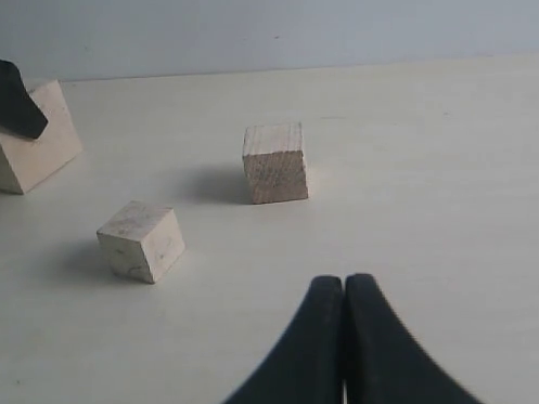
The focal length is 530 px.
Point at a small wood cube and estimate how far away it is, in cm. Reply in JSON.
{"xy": [141, 239], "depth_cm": 36.4}
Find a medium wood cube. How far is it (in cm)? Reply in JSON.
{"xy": [276, 161], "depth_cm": 43.1}
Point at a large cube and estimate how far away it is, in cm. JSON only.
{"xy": [29, 150], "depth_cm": 49.8}
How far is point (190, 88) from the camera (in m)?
0.674
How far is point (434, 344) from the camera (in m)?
0.323
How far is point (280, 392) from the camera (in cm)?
7.3
